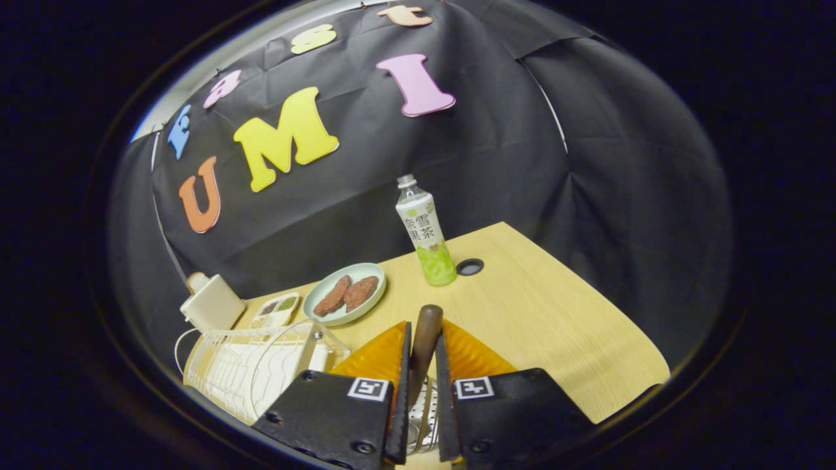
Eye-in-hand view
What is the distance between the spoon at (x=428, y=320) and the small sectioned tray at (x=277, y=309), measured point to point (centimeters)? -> Somewhere around 51.7 cm.
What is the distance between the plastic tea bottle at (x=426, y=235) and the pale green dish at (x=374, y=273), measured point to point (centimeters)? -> Somewhere around 20.2 cm.
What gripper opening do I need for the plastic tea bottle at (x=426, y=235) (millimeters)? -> About 50 mm across.
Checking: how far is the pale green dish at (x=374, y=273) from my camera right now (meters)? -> 0.461 m or so.
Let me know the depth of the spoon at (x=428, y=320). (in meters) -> Maybe 0.122 m.
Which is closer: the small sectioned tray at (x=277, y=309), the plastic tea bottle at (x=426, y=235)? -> The plastic tea bottle sits closer.
